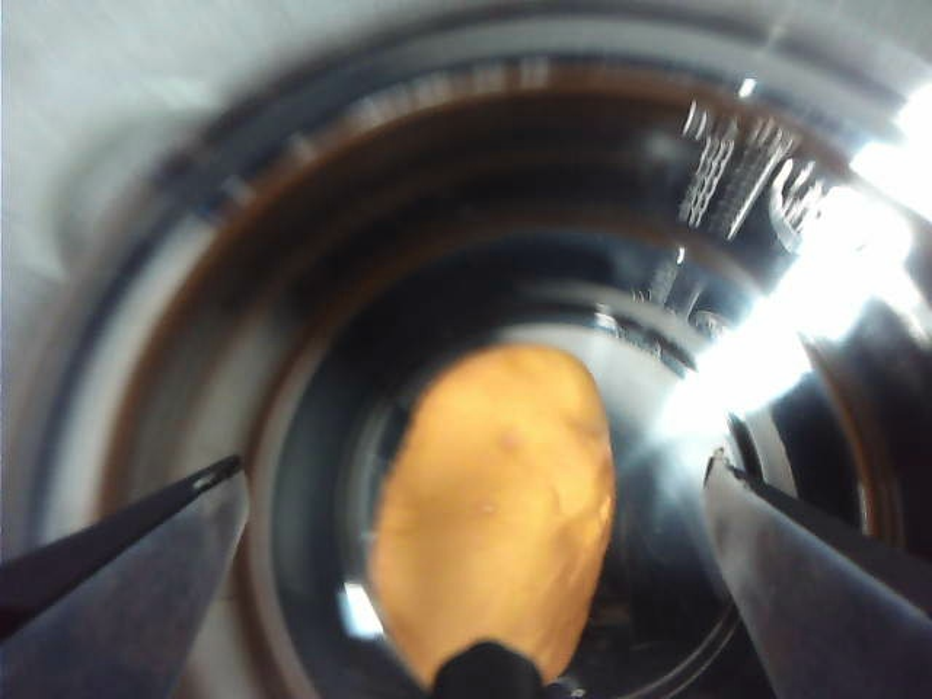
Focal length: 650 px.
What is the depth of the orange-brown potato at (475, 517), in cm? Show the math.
True size ~ 5.7 cm
Edges: (378, 505), (610, 534)
Size in the image = sqrt((610 - 378)**2 + (534 - 505)**2) = 234 px
Distance from the camera = focal length * true size / size in the image = 650 * 5.7 / 234 = 15.8 cm
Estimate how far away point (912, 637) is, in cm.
8.0
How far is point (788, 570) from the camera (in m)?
0.104
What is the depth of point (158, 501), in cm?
10.6
